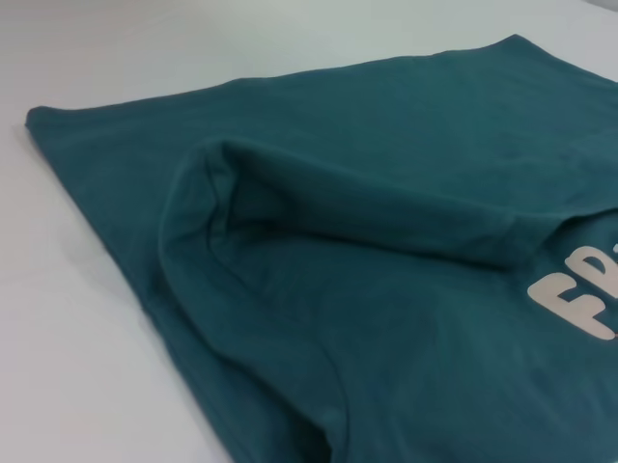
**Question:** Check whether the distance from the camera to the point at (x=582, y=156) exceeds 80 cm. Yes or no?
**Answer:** No

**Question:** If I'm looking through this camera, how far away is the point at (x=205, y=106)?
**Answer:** 46.7 cm

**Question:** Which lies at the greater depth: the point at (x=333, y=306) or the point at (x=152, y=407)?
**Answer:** The point at (x=333, y=306)

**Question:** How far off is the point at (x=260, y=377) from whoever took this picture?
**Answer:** 24.9 cm

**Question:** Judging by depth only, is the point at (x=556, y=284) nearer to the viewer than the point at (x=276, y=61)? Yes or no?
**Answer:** Yes

